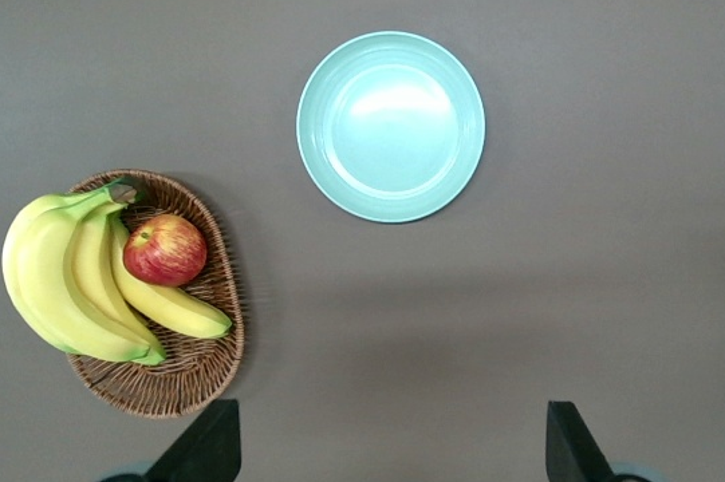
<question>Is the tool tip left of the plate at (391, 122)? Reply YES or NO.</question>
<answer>NO.</answer>
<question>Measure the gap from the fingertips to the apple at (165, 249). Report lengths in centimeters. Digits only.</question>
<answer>42.8</answer>
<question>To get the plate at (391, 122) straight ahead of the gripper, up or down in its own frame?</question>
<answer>up</answer>
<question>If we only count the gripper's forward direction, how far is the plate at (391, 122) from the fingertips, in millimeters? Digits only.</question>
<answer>411</answer>
